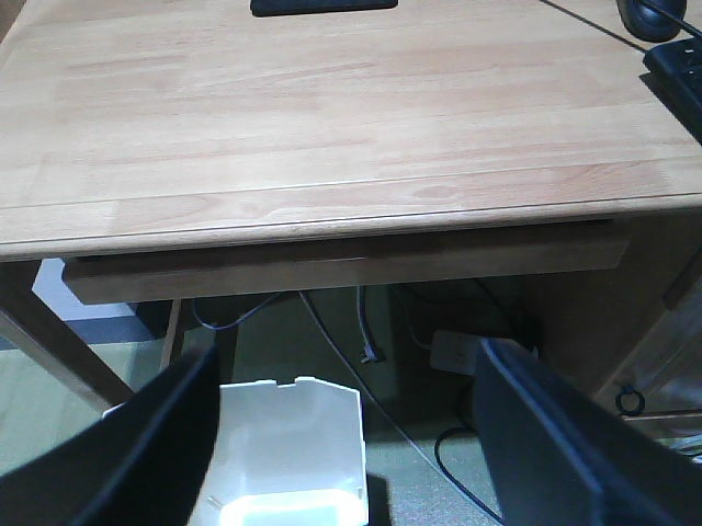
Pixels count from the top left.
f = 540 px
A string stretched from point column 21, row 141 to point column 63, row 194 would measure 10 cm.
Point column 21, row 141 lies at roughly 54 cm from the camera.
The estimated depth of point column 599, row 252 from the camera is 53 cm.
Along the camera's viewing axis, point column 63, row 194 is 49 cm out.
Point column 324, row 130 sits 54 cm from the camera.
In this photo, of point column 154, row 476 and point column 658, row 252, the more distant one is point column 658, row 252.
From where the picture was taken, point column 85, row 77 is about 60 cm away.
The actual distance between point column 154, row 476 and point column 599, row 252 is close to 52 cm.
